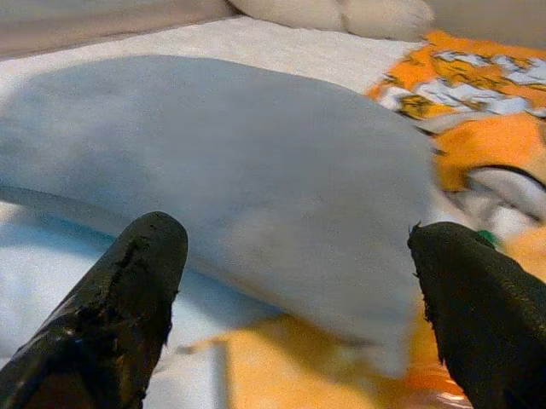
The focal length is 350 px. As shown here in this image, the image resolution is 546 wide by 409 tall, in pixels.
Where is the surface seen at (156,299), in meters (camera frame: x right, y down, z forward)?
(-0.025, 0.022, 0.076)

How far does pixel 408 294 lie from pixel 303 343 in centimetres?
8.7

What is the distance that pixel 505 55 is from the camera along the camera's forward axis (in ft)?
3.06

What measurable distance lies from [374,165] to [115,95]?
193 millimetres

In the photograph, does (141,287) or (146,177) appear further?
(146,177)

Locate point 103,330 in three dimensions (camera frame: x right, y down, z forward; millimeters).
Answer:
(-29, 23, 60)

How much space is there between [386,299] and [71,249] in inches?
11.16

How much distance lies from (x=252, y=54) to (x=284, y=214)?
2.551 ft

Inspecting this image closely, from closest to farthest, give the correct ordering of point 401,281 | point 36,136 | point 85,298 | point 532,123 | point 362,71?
point 85,298 → point 401,281 → point 36,136 → point 532,123 → point 362,71

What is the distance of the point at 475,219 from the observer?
367 millimetres

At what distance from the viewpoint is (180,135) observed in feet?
0.76

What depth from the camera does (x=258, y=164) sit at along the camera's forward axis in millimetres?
220

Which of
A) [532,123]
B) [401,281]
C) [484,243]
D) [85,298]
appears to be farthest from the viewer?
[532,123]

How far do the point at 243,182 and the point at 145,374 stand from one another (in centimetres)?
15.1

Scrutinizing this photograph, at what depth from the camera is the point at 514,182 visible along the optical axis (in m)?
0.35

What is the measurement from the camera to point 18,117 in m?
0.27

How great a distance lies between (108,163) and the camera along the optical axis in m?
0.23

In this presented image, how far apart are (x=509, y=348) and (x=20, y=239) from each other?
15.76 inches

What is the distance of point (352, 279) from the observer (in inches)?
7.52

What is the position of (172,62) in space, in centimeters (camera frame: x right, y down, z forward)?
(-8.4, -11.5, 29.1)

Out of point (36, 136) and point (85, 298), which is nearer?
point (85, 298)

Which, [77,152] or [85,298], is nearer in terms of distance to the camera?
[85,298]

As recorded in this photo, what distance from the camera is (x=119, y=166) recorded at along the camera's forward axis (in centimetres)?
23.0
